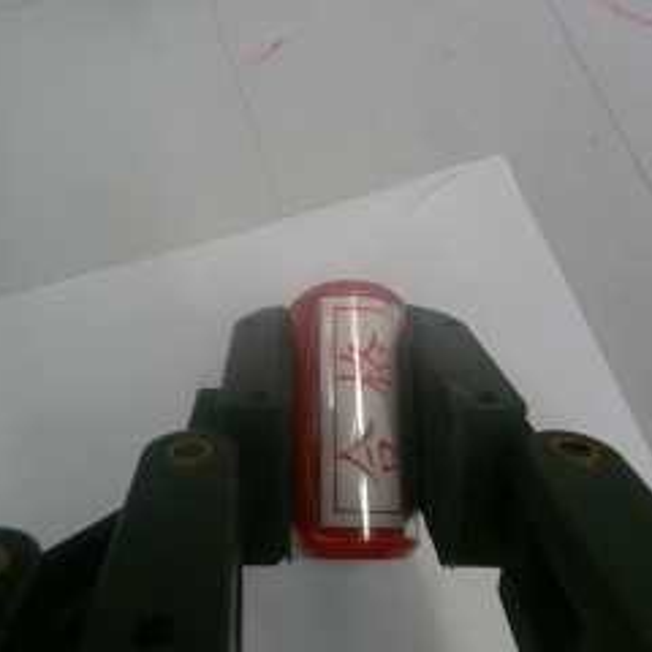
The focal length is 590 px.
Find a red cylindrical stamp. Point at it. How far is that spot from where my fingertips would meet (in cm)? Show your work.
Where the fingertips would meet: at (339, 359), depth ≈ 11.2 cm
Red cylindrical stamp: at (351, 438), depth ≈ 8.4 cm
Ahead = object depth - fingertip depth = 8.4 - 11.2 = -2.8 cm
Right of the fingertips ≈ 0.0 cm
Down from the fingertips ≈ 1.0 cm
Distance = sqrt(ahead^2 + right^2 + down^2) = sqrt((-2.8)^2 + 0.0^2 + 1.0^2) = 3.0 cm
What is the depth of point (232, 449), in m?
0.070
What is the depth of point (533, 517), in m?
0.065
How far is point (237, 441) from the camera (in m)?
0.075
